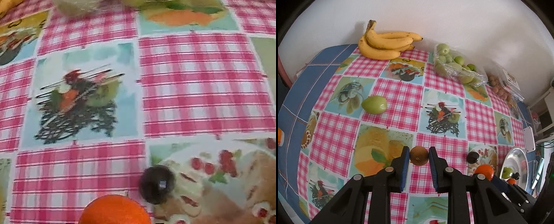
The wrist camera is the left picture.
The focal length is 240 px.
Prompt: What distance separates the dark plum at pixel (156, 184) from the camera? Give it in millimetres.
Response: 155 millimetres

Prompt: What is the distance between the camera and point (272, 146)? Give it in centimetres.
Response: 18.2 centimetres

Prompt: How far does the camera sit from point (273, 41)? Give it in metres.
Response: 0.242 metres

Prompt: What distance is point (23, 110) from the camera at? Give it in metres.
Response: 0.237 metres

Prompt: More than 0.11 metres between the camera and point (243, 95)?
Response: yes

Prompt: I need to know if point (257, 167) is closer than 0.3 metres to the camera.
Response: yes

